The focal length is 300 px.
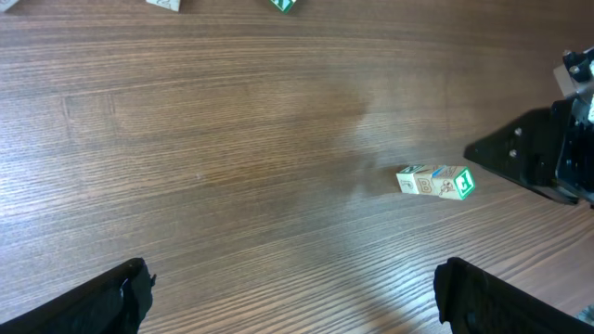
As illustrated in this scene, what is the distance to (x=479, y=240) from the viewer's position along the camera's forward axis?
1.589 ft

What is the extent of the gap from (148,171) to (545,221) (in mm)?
672

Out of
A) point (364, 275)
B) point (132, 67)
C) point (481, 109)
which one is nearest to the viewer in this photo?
point (132, 67)

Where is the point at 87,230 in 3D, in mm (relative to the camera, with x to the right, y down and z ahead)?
(-192, 58, 273)

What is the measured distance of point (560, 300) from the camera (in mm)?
575

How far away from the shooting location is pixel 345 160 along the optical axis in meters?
0.38

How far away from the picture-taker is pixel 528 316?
61 mm

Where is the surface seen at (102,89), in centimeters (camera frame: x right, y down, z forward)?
(-18.3, -7.3, 27.9)

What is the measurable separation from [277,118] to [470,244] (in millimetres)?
370

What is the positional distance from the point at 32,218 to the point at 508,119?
0.66 meters

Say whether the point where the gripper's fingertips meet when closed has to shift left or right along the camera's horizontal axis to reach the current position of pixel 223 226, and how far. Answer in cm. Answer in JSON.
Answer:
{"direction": "left", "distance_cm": 7.9}

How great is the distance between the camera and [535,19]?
55.5 centimetres

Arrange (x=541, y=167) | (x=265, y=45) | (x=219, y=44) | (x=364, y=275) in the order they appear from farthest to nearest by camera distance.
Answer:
1. (x=364, y=275)
2. (x=265, y=45)
3. (x=219, y=44)
4. (x=541, y=167)

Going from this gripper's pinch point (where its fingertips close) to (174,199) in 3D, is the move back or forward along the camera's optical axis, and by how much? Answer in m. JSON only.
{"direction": "forward", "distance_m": 0.208}

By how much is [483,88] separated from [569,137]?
30.6 cm

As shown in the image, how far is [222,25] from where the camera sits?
32.4 cm

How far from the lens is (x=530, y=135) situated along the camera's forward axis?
24.9 cm

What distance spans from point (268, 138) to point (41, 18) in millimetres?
231

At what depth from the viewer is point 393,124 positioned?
16.40 inches

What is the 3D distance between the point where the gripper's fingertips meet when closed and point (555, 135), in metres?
0.25

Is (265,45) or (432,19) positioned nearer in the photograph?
(265,45)

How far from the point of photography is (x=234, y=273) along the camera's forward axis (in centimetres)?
32.6

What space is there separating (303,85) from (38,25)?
0.26m

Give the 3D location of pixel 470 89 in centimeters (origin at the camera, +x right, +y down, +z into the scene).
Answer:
(27.7, -12.5, 48.0)

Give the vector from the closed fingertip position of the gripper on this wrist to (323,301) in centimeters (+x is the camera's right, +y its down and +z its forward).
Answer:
(3.2, 13.0, 27.3)

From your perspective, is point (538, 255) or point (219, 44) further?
point (538, 255)
